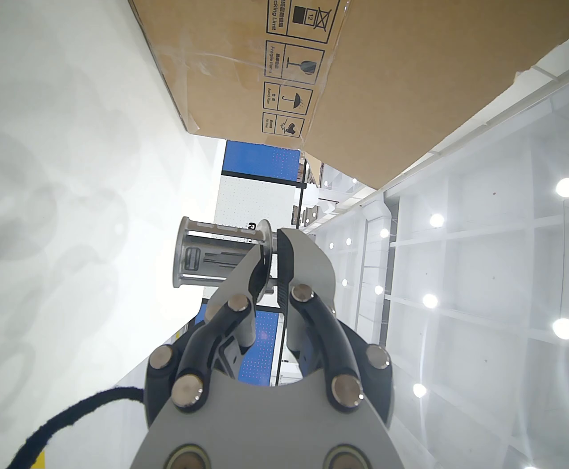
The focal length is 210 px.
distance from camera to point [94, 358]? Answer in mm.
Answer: Approx. 172 millimeters
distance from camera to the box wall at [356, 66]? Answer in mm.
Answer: Approx. 167 millimeters
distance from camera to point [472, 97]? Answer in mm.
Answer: Approx. 147 millimeters
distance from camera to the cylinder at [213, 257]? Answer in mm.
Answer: Approx. 128 millimeters
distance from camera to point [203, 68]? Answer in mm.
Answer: Approx. 188 millimeters
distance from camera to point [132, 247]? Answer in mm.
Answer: Approx. 206 millimeters
